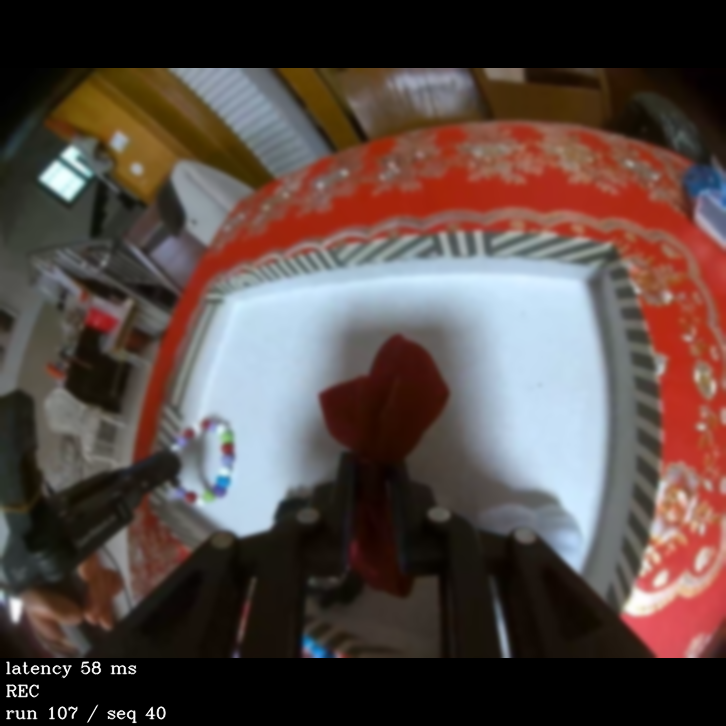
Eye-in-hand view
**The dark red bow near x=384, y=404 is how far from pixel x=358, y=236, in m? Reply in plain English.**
Straight line: 0.183 m.

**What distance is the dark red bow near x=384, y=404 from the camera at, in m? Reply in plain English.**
0.112 m from the camera.

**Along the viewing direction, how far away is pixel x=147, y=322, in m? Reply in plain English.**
Somewhere near 2.023 m.

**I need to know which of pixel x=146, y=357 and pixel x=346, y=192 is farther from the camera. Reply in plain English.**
Pixel x=146, y=357 is the farther one.

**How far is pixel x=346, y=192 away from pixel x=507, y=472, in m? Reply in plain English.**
I get 0.321 m.

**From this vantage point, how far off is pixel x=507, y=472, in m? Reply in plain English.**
The camera is 0.122 m from pixel x=507, y=472.

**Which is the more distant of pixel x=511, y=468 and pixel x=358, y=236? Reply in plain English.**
That's pixel x=358, y=236.

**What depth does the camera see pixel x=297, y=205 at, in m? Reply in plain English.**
Looks like 0.301 m.

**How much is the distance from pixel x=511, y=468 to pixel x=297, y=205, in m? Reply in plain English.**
Just about 0.370 m.

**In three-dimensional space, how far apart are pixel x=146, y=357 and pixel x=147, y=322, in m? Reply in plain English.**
It comes to 0.401 m.

